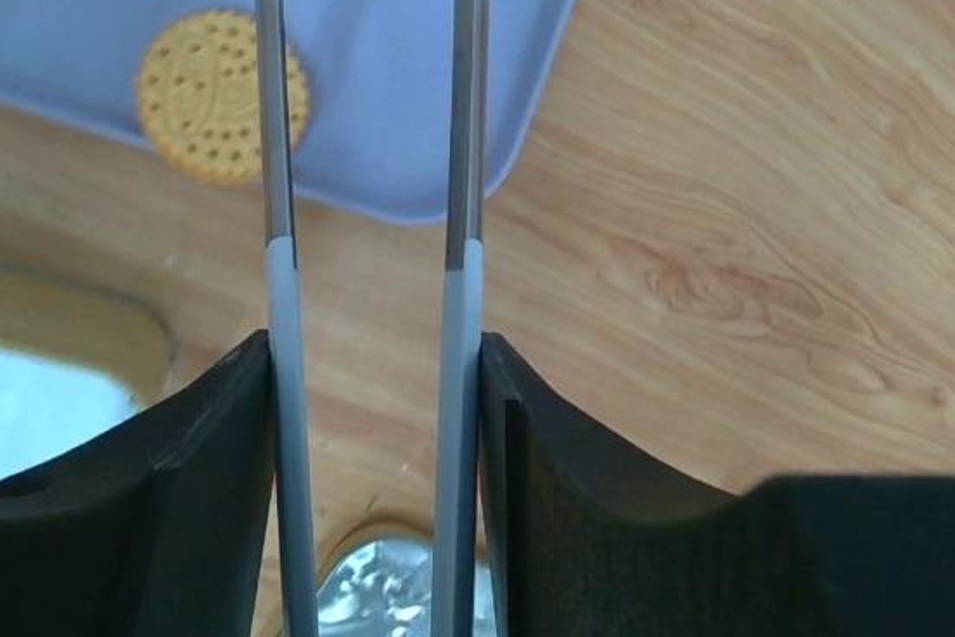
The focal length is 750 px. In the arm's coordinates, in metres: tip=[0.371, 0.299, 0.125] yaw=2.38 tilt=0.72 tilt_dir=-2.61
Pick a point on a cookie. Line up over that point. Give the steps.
Cookie: pixel (210, 96)
Going straight down, the gripper lands at: (321, 257)
Offset right in the image ≈ -0.033 m
Offset up in the image ≈ 0.052 m
Image right, in the arm's axes = (cos(yaw), sin(yaw)) = (cos(2.38), sin(2.38)) = (-0.724, 0.690)
Image up, in the arm's axes = (-sin(yaw), cos(yaw)) = (-0.690, -0.724)
Move = offset right × image right + offset up × image up = -0.033 × (-0.724, 0.690) + 0.052 × (-0.690, -0.724) = (-0.012, -0.060) m
Target = tip + move = (0.371, 0.299) + (-0.012, -0.060) = (0.359, 0.239) m
Distance to move = √((-0.012)² + (-0.060)²) = 0.061 m
Lined up to begin with (within 0.02 m)? 0.061 ≥ 0.02, so no
